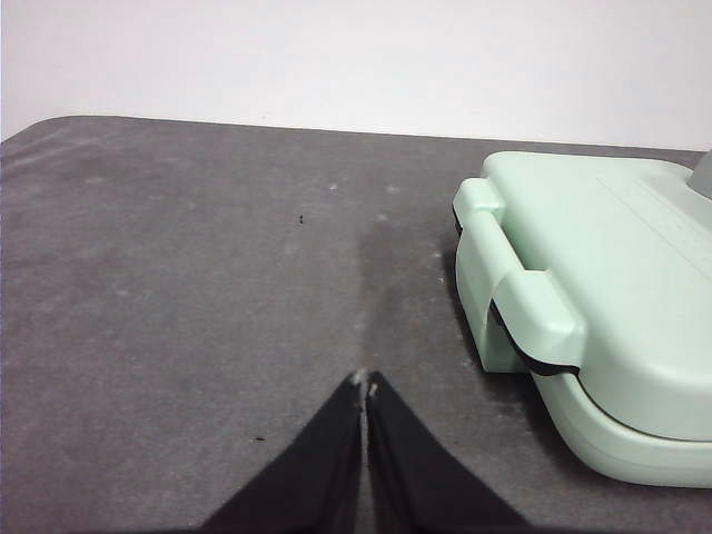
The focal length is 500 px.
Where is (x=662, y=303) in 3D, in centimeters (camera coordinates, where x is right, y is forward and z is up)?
(13.3, 22.7, -1.6)

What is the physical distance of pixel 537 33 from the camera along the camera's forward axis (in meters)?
0.651

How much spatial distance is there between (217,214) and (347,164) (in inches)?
7.58

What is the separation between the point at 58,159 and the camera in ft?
1.794

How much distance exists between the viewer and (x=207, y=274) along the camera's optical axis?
0.376 meters

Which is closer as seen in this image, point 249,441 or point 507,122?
point 249,441

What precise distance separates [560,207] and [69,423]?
0.296 m

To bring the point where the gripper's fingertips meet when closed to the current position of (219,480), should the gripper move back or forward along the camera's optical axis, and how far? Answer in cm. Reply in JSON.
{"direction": "forward", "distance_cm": 11.2}

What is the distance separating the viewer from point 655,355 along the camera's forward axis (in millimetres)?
200

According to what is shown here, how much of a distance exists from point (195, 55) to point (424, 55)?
293 mm

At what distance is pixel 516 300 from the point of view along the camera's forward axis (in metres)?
0.247

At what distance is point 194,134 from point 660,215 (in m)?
0.545

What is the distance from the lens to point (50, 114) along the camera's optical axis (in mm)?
674

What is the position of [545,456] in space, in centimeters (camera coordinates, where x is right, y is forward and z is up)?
(9.2, 25.9, -9.7)

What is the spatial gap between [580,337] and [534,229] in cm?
8.2

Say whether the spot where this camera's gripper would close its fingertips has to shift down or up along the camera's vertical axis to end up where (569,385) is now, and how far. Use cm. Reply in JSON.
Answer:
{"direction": "down", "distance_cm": 2.4}

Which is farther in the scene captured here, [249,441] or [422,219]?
[422,219]

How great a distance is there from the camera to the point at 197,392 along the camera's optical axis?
0.913 feet

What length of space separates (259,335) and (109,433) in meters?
0.100

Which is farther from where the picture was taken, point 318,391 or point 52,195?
point 52,195

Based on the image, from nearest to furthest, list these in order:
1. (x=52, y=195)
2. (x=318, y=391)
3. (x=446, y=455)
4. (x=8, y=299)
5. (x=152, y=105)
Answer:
(x=446, y=455) < (x=318, y=391) < (x=8, y=299) < (x=52, y=195) < (x=152, y=105)

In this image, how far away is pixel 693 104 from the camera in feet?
2.317

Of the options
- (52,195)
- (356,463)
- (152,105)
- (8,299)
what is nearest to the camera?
(356,463)

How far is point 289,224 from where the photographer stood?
45.5 cm

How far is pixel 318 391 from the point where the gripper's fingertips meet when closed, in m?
0.170

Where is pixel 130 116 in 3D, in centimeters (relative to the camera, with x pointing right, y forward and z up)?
(-31.4, 68.2, 20.3)

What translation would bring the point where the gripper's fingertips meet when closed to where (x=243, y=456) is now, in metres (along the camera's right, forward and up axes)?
(-0.060, 0.123, -0.062)
